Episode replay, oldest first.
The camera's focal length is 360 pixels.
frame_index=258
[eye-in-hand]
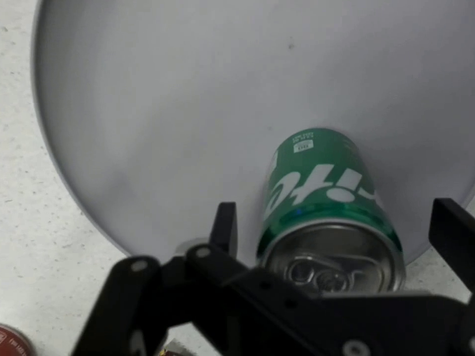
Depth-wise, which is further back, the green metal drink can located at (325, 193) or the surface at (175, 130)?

the surface at (175, 130)

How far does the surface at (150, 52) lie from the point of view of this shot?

~21.1 centimetres

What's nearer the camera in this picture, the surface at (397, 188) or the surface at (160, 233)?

the surface at (397, 188)

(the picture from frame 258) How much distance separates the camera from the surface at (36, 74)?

~21.4 centimetres

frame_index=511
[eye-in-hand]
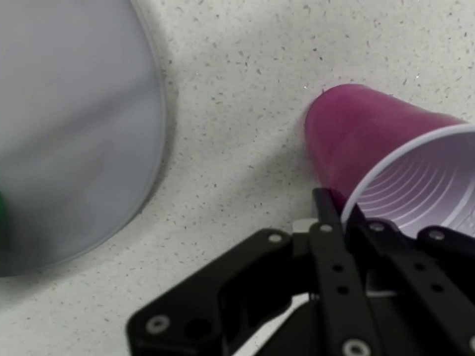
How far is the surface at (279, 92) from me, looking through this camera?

~23.2 centimetres

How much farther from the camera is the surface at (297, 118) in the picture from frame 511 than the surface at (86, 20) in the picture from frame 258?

3.6 centimetres

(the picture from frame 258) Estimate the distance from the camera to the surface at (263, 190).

~23.5 centimetres

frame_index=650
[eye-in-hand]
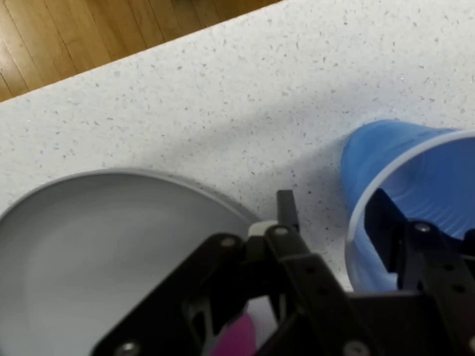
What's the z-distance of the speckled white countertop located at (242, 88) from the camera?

~24.0 centimetres

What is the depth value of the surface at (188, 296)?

~9.5 centimetres

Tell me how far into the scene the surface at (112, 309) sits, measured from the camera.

~31.0 centimetres

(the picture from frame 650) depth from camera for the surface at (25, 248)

~29.6 centimetres

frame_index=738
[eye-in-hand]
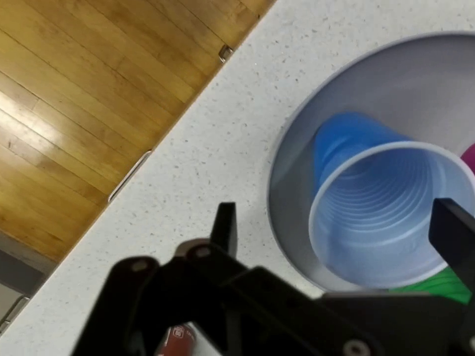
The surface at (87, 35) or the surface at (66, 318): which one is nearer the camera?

the surface at (66, 318)

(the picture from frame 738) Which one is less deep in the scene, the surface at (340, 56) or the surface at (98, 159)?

the surface at (340, 56)

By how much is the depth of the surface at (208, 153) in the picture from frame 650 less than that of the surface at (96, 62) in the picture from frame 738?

87.6 centimetres

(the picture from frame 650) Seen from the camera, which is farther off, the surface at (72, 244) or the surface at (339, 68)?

the surface at (72, 244)

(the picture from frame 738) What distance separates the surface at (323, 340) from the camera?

~7.1 centimetres

